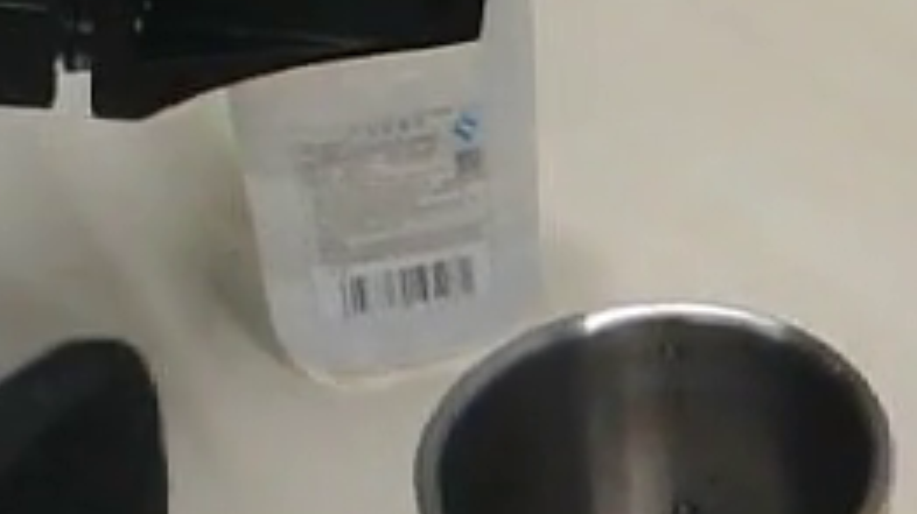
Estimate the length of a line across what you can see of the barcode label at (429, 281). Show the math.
Physical span ≈ 3.1 cm
Edge pixels: (340, 295), (481, 273)
Span in pixels = √((481 − 340)² + (295 − 273)²) = 143 px
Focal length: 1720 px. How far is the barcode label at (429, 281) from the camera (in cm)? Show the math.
Distance from the camera = focal length × physical span ÷ span in pixels = 1720 × 3.1 ÷ 143 = 37.3 cm
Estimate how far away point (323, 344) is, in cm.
38.7
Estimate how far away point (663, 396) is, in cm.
29.1
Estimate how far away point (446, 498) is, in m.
0.26
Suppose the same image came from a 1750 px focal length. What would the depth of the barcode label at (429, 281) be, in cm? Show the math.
Distance from the camera = focal length × physical span ÷ span in pixels = 1750 × 3.1 ÷ 143 = 37.9 cm
